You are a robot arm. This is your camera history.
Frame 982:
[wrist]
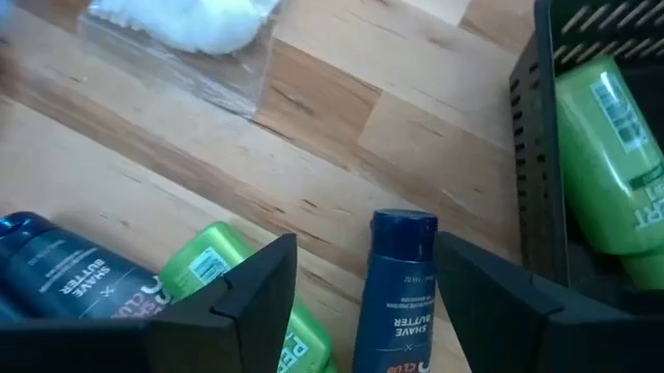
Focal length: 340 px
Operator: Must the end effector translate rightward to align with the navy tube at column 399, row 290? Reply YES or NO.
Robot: YES
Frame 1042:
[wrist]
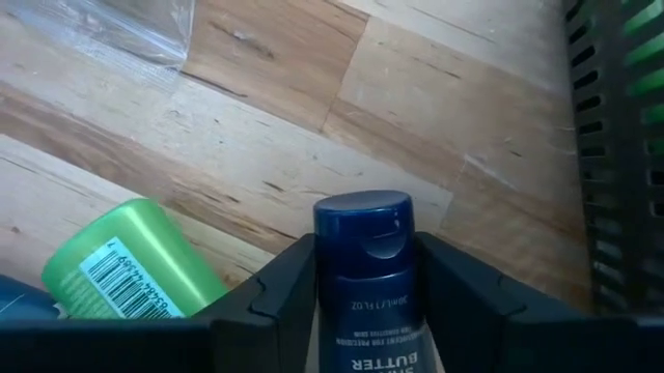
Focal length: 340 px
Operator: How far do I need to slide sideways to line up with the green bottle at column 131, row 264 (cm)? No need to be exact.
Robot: 7 cm left
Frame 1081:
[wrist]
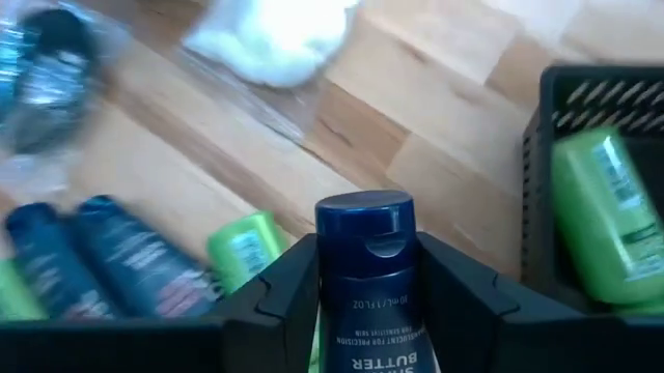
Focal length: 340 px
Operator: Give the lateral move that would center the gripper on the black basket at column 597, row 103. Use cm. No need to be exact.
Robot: 11 cm right
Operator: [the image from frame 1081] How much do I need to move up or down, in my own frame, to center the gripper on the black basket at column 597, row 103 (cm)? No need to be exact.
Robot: 4 cm up
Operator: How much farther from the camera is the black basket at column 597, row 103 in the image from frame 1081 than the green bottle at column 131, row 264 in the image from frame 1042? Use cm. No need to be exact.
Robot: 6 cm
